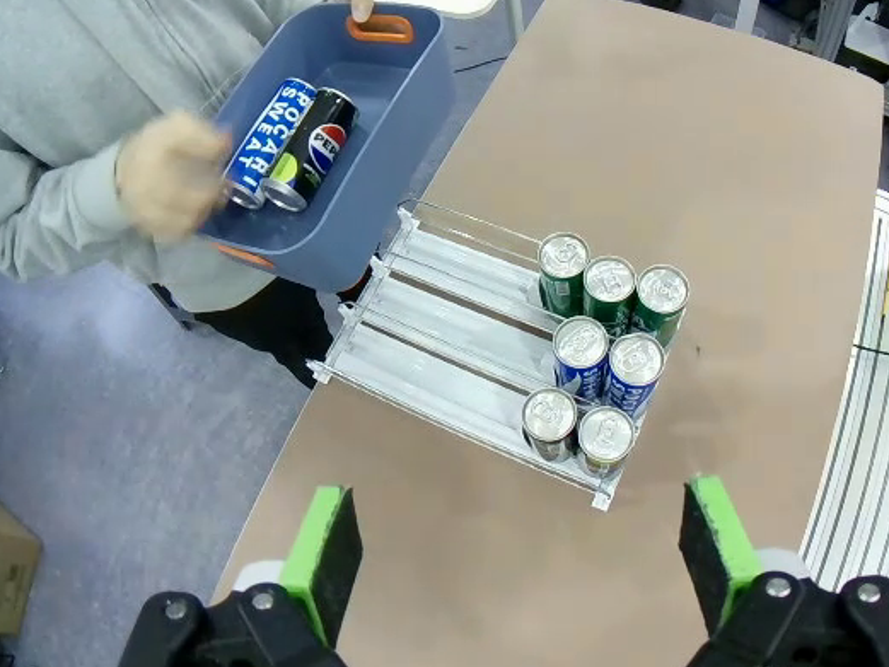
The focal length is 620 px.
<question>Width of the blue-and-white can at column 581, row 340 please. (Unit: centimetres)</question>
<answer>~5 centimetres.</answer>
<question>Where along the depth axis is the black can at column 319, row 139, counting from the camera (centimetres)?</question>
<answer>~56 centimetres.</answer>
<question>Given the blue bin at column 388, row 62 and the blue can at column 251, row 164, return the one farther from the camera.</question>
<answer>The blue bin.</answer>
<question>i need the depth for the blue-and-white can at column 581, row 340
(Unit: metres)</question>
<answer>~0.57 metres.</answer>
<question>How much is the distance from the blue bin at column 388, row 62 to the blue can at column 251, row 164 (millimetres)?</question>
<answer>~197 millimetres.</answer>
